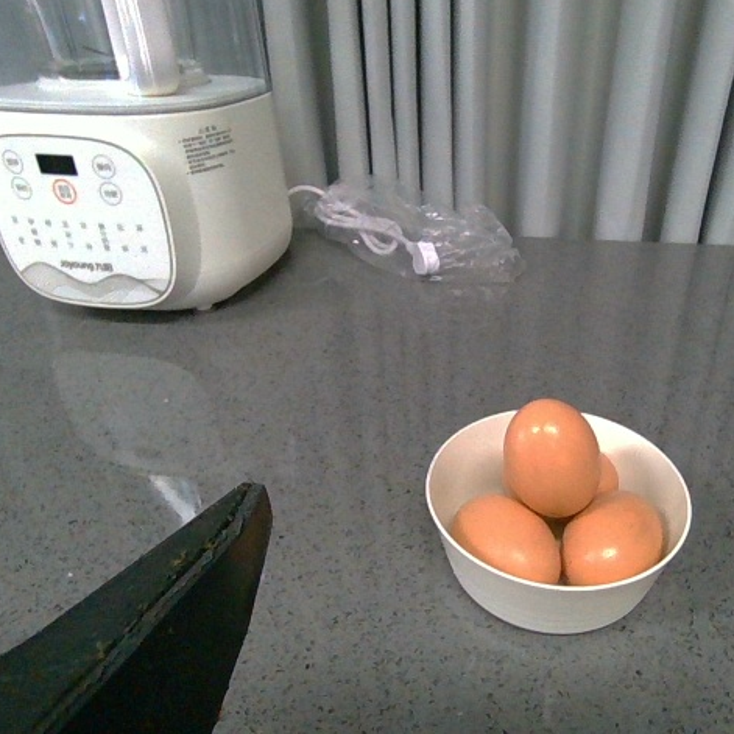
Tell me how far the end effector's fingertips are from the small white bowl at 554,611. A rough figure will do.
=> The fingertips are 0.17m from the small white bowl at 554,611.
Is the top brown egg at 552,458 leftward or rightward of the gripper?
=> right
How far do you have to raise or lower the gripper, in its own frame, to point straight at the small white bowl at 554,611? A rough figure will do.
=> The gripper's vertical error to the small white bowl at 554,611, expressed in its own frame, is 0.14m down.
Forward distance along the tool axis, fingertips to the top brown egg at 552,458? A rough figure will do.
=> About 0.13m, forward only.
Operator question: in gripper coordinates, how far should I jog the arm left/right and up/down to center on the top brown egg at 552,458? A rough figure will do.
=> The alignment correction needed for the top brown egg at 552,458 in the end effector's frame is 0.03m right and 0.09m down.
